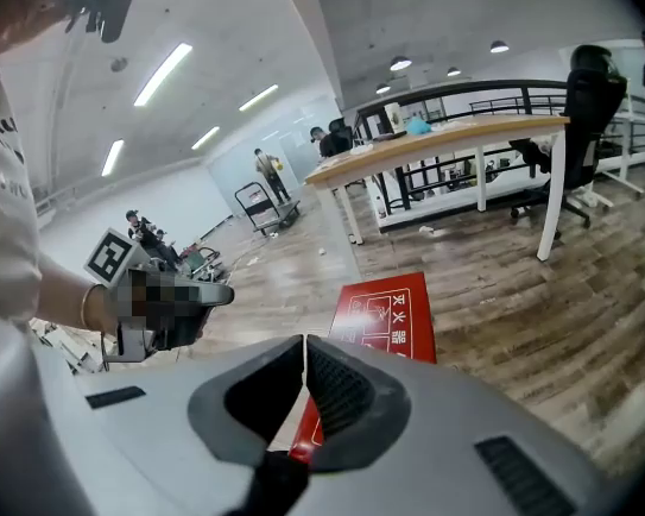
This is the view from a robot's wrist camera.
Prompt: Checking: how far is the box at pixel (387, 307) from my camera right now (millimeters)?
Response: 338mm

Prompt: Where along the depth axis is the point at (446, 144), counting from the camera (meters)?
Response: 0.478m

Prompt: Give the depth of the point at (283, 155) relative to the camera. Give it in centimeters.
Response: 486.5cm

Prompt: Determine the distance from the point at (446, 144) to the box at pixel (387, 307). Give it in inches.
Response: 22.4in

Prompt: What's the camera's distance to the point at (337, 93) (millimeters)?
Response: 3747mm

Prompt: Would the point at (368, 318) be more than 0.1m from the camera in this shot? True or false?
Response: true

